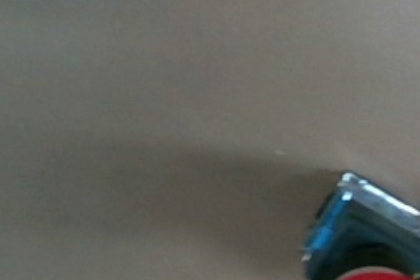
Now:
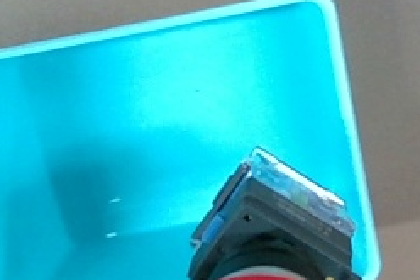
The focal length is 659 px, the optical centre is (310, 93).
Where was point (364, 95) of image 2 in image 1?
out of view
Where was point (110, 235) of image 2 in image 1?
out of view
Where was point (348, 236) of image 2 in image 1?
moved
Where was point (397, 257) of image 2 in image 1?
out of view
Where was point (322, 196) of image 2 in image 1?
moved
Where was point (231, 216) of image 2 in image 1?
moved
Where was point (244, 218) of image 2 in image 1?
moved
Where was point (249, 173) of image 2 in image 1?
moved
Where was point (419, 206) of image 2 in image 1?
out of view
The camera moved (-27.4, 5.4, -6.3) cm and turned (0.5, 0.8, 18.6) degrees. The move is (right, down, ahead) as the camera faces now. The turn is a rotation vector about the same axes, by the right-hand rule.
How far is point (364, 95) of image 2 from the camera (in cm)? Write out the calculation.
In image 1: out of view, so can't triangulate
Depth ≈ 29.1 cm
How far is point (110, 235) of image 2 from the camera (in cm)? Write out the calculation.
In image 1: out of view, so can't triangulate
Depth ≈ 29.8 cm
